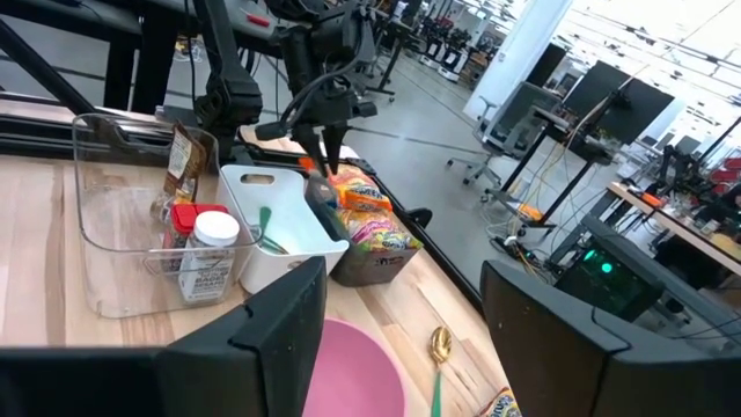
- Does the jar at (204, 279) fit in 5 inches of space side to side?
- yes
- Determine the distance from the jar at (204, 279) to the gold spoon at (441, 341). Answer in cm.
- They're about 34.2 centimetres apart.
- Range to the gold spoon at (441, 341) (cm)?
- Depth: 55.6 centimetres.
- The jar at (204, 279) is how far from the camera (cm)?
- 41.4 centimetres or so.
